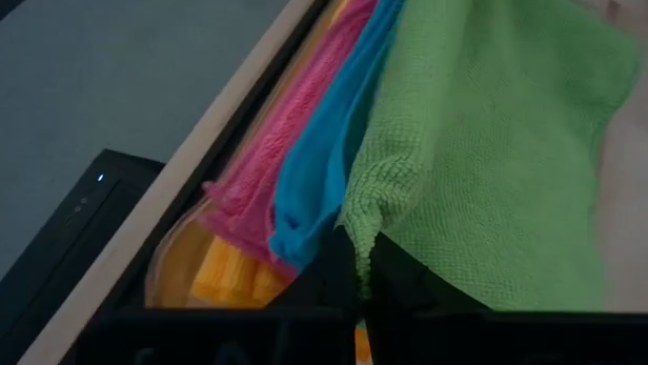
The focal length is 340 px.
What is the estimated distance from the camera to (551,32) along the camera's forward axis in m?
0.178

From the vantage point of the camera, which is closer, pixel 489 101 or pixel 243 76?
pixel 489 101

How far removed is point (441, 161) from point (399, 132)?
3.9 centimetres

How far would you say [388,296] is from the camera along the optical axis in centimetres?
7.1

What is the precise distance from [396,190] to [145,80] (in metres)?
1.191

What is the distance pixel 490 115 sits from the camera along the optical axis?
0.513 feet

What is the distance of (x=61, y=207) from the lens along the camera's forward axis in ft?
1.667

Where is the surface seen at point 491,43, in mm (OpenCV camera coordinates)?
(84, -69, 168)

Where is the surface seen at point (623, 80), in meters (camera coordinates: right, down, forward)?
(0.158, -0.054, 0.175)

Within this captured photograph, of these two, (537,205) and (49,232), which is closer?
(537,205)

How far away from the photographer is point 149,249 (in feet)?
0.603

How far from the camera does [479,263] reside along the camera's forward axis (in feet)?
0.422

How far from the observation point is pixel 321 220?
0.356ft

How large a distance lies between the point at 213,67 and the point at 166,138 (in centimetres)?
29.0

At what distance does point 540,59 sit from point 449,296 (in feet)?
0.554

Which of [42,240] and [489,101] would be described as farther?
[42,240]

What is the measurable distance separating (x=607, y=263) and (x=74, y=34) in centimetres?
140.5

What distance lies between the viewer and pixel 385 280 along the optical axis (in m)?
0.073

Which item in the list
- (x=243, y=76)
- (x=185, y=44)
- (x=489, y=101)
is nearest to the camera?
(x=489, y=101)

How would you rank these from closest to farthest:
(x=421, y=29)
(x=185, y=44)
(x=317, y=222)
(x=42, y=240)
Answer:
(x=317, y=222) → (x=421, y=29) → (x=42, y=240) → (x=185, y=44)

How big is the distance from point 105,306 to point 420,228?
0.159 metres

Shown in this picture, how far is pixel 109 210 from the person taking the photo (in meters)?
0.512

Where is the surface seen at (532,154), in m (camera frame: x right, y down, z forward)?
(0.099, -0.013, 0.158)
